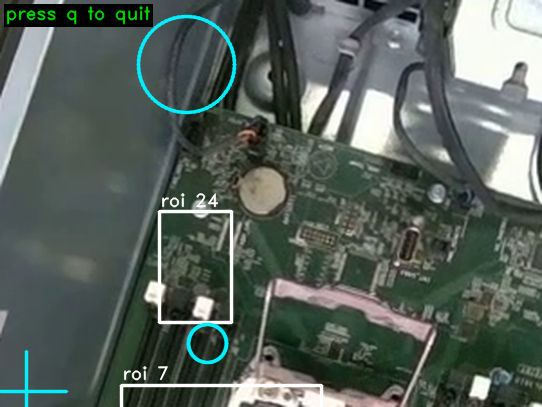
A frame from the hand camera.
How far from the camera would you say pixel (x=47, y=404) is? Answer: approximately 25.2 centimetres
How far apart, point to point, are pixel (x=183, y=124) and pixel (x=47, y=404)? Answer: approximately 12.7 centimetres
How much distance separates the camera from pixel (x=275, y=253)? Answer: approximately 30.5 centimetres
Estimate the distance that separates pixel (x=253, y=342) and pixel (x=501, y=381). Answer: approximately 10.3 centimetres
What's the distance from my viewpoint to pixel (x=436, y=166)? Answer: approximately 30.3 centimetres
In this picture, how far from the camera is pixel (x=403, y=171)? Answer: approximately 30.4 centimetres
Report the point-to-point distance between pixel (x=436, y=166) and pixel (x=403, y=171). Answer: approximately 1.4 centimetres
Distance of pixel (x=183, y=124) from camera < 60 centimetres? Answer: yes
